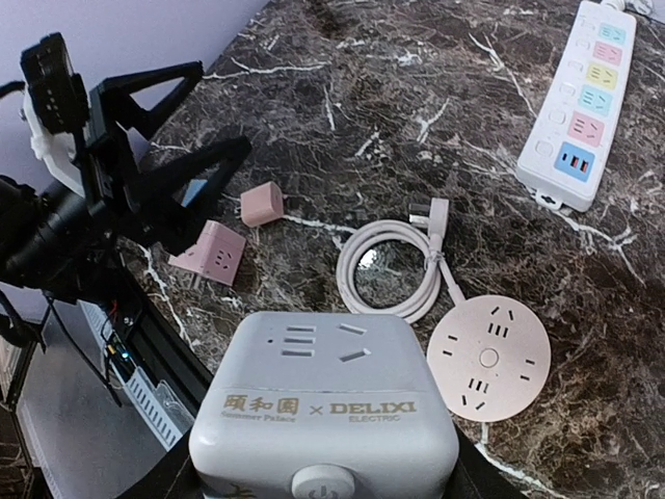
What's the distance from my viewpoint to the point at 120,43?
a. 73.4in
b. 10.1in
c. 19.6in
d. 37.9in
c.

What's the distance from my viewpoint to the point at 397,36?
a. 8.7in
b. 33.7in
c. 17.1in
c.

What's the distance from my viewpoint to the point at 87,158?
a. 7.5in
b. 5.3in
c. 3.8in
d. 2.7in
a.

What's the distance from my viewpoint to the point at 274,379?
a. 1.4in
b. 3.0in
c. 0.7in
b.

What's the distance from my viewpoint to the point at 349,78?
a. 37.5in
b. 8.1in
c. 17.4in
c.

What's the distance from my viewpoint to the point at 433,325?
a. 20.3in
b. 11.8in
b.

